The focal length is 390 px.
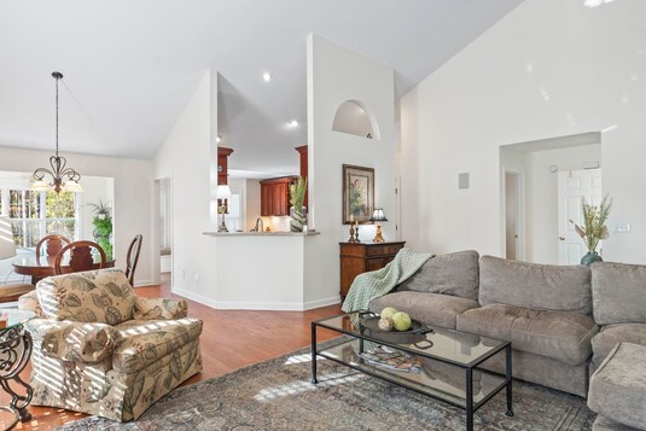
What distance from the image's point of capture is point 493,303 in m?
3.34

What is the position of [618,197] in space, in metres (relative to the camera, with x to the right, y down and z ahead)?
(3.55, -0.21, 4.92)

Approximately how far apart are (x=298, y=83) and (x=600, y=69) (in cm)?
383

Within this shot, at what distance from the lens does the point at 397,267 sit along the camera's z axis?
158 inches

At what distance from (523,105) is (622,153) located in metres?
1.34

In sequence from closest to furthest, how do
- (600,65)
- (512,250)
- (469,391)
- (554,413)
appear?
(469,391)
(554,413)
(600,65)
(512,250)

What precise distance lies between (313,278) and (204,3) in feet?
11.2

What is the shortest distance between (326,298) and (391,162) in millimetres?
2403

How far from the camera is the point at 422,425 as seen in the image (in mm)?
2254

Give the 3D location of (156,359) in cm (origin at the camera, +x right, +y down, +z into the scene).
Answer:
(-104, 90, 236)

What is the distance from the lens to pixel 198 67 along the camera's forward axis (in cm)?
503

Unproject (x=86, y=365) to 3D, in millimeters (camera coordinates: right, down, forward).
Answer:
(-1431, 905, 2263)

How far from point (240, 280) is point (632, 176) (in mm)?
4891

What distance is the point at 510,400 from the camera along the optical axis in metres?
2.38

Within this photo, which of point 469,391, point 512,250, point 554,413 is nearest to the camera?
point 469,391

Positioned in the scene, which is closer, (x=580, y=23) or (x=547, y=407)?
(x=547, y=407)

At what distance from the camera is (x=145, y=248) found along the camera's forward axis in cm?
679

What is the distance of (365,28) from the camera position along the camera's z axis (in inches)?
202

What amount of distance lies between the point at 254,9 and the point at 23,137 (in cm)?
388

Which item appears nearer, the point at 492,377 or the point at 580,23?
the point at 492,377

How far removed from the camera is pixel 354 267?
17.1ft

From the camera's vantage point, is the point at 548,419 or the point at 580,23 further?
the point at 580,23

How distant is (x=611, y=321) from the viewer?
2807 mm
